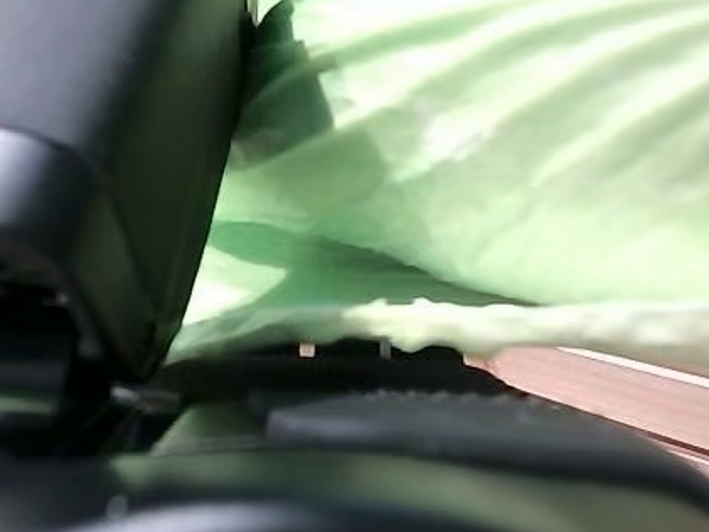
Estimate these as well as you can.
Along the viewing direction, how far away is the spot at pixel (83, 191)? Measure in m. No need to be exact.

0.04 m

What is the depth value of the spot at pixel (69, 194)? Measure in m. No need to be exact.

0.04 m

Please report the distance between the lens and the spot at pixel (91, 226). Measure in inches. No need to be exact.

2 in

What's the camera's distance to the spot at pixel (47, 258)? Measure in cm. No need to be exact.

4 cm

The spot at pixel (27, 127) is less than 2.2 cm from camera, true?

no

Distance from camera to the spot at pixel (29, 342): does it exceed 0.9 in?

yes

